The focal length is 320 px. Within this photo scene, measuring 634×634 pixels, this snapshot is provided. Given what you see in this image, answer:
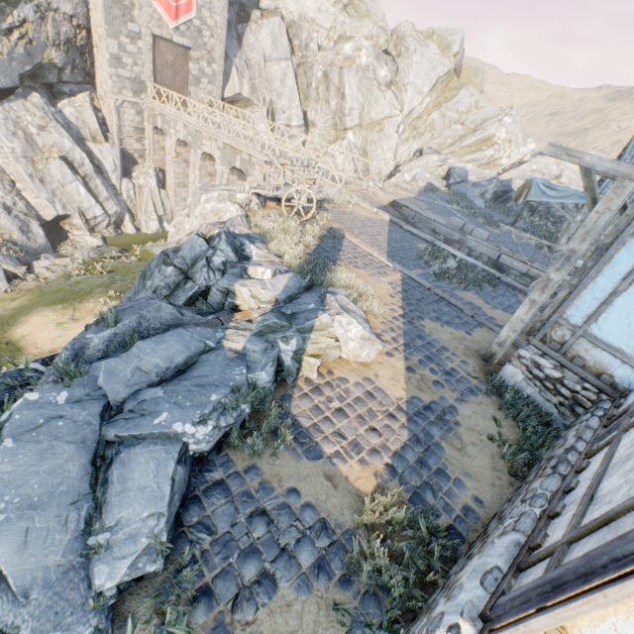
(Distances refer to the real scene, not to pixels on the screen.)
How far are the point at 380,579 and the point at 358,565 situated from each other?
9.6 inches

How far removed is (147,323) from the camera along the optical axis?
5023mm

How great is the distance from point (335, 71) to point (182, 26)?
1425 cm

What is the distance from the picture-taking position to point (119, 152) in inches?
910

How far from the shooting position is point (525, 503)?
3332mm

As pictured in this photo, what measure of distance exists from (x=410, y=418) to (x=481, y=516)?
1.52 meters

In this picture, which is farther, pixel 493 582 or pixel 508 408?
pixel 508 408

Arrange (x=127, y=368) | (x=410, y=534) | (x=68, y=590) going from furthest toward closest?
(x=127, y=368), (x=410, y=534), (x=68, y=590)

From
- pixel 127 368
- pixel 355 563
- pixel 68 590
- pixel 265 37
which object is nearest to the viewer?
pixel 68 590

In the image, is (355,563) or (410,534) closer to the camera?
(355,563)

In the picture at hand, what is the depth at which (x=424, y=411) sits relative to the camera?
5.33 m

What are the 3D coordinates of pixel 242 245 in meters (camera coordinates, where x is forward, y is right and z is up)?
(7.99, -1.89, 1.81)

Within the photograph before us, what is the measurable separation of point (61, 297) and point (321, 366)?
1611cm

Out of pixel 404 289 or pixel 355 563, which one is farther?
pixel 404 289

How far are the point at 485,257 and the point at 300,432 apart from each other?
1466 centimetres

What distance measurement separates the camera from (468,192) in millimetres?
26312

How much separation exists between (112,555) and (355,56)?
130 feet

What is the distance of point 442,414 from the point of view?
17.6 ft

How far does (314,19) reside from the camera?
30.1 m

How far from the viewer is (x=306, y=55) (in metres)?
30.9

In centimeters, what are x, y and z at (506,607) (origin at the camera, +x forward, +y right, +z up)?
(216, 129, -198)

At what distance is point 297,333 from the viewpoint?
17.2 ft

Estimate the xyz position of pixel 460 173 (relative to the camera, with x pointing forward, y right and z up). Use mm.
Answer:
(28344, 12799, 12799)
